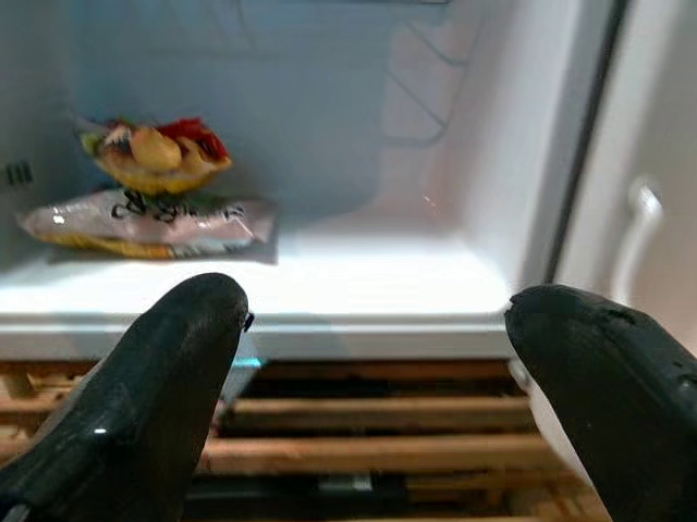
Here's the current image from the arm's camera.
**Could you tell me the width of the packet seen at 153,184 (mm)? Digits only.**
48

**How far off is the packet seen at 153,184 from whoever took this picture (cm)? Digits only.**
30.9

